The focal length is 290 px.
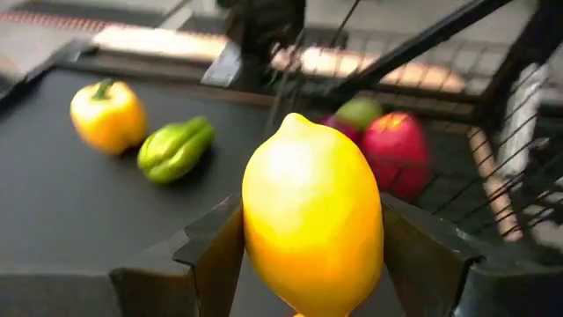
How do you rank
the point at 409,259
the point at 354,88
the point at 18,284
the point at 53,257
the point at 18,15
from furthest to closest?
the point at 18,15, the point at 354,88, the point at 53,257, the point at 409,259, the point at 18,284

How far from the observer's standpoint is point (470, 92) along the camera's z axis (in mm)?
456

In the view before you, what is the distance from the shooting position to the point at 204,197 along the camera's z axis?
0.34 m

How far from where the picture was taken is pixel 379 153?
0.30 meters

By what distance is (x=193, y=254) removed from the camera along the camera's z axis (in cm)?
6.4

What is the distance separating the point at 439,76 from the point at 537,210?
27.5 centimetres

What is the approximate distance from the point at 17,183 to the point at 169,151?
21.2cm

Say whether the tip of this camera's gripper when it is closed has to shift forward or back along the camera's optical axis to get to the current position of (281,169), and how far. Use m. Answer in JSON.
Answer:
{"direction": "back", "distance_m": 0.021}

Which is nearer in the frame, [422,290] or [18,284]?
[18,284]

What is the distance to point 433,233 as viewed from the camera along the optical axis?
0.233 ft

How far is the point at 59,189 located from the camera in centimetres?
34.4

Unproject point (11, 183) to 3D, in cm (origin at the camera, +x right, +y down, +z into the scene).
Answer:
(-33.7, 2.7, 34.9)

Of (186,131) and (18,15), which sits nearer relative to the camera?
(186,131)

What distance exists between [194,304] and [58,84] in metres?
0.59

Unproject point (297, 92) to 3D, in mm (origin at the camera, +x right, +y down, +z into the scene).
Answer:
(23, -111, 465)

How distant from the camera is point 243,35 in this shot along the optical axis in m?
0.40

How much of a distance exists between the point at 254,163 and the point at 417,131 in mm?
258

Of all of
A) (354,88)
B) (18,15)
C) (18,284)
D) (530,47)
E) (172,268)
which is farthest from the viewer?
(18,15)

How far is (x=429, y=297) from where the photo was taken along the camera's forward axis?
0.234 feet

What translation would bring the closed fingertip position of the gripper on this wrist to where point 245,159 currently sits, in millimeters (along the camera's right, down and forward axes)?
(-61, -21, 272)

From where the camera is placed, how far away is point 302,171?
8.7cm

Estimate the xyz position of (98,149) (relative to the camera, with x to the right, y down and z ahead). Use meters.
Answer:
(-0.256, -0.017, 0.390)

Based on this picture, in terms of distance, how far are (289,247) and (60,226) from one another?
1.120ft

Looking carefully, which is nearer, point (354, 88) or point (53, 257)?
point (53, 257)

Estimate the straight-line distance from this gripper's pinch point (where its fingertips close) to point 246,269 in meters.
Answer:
0.20

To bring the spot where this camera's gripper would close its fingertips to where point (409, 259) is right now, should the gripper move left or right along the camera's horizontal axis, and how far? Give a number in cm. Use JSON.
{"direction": "right", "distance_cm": 2.5}

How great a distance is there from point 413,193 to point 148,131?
368mm
